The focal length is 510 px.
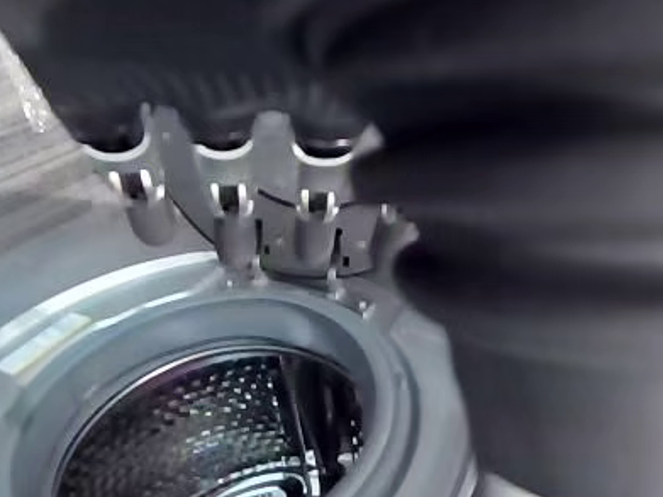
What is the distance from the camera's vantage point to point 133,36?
81 millimetres

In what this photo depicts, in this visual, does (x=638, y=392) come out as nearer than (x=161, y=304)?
Yes

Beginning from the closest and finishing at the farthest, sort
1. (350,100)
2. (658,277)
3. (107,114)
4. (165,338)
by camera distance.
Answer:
(658,277) → (350,100) → (107,114) → (165,338)

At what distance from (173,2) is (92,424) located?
0.472m

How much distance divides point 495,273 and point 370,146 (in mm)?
35

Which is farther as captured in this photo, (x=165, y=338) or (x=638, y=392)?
(x=165, y=338)

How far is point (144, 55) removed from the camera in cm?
8.4

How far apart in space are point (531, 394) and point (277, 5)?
59mm

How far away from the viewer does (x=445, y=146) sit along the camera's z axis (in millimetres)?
64

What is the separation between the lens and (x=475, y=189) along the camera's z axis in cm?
6.2

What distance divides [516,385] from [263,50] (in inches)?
2.30

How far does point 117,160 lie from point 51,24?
0.183 ft

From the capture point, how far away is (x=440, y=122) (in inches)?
2.57

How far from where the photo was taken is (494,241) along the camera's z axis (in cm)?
6.2

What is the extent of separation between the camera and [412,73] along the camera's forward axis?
0.214ft

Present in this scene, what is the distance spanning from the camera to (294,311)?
503mm

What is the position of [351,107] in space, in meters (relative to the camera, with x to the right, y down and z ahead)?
(0.003, -0.019, 0.075)

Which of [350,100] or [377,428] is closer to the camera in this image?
[350,100]

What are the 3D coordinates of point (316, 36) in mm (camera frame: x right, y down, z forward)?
(-2, -28, 73)

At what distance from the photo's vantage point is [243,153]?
14.9 cm

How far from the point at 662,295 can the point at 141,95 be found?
8.5 centimetres

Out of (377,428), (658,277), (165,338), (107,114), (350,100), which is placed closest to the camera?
(658,277)

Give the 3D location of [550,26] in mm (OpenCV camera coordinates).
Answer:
(21, -21, 55)
